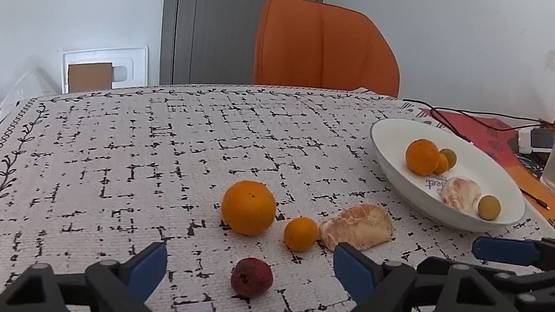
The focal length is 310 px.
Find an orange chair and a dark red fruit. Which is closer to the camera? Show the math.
Orange chair: at (324, 48), depth ≈ 80.2 cm
Dark red fruit: at (251, 277), depth ≈ 17.3 cm
Depths: 17.3 < 80.2
Closer: dark red fruit
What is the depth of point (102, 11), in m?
1.283
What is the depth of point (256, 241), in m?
0.219
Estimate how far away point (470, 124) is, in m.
0.583
